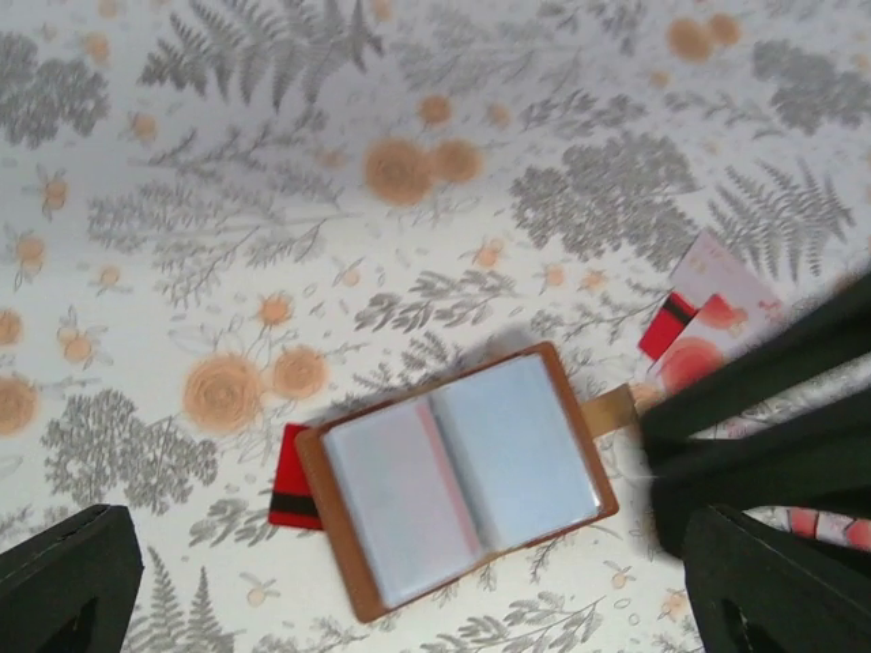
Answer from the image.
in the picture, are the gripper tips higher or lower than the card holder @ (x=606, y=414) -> lower
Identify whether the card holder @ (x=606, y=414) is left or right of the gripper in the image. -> right
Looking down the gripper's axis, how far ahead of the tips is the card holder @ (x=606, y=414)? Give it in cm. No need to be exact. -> 23 centimeters
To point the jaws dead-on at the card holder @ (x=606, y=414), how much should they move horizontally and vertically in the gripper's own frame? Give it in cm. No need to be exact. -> 12 centimeters right / 13 centimeters down
